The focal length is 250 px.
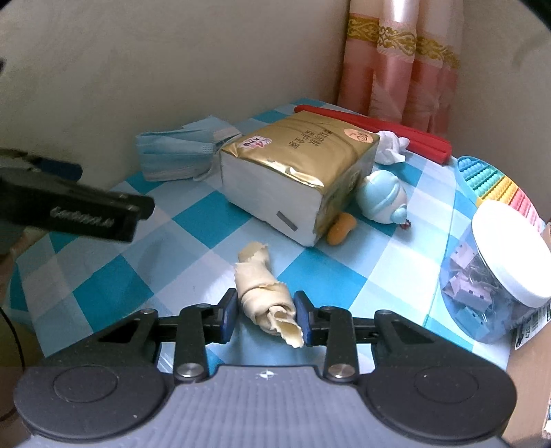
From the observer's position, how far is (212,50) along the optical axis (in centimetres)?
26.8

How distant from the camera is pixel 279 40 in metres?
0.342

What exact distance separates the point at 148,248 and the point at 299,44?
445mm

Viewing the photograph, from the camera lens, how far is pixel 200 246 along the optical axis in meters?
0.205

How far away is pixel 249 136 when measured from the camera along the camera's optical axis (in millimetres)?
210

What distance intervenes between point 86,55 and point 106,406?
0.280m

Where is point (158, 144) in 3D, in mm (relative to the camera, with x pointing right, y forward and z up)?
(-112, 236, 95)

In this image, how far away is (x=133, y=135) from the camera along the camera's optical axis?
0.256 m

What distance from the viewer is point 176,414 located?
0.041m

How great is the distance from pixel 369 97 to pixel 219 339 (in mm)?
628

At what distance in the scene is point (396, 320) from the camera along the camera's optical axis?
0.082 metres

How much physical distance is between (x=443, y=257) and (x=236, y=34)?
378 millimetres

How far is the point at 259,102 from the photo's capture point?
1.306 feet

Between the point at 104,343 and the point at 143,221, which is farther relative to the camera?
the point at 143,221

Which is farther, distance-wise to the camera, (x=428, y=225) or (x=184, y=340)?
(x=428, y=225)

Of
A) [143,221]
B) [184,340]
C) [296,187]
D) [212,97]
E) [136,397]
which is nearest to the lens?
[136,397]

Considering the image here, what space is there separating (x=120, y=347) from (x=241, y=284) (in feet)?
0.296

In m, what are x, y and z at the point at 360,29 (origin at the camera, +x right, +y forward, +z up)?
(0.217, 0.418, 0.480)

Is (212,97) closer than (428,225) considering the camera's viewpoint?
No

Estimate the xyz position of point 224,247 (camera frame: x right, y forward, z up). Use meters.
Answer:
(-0.035, 0.205, -0.009)

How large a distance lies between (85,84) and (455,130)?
1.177m

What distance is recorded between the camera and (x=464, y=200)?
0.898ft

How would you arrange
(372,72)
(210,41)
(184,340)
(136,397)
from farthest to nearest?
(372,72) > (210,41) > (184,340) > (136,397)
